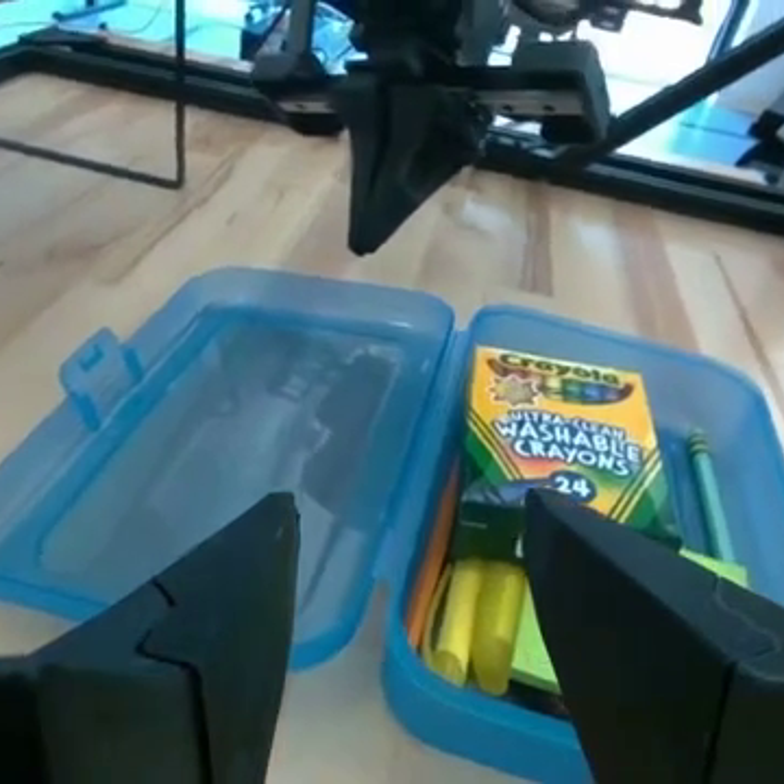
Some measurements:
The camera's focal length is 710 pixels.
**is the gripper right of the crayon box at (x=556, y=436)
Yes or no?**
no

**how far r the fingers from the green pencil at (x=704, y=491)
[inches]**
Roughly 10 in.

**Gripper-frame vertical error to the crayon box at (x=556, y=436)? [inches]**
Down: 2 in.

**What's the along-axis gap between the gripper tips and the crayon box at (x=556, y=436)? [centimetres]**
About 14 cm.

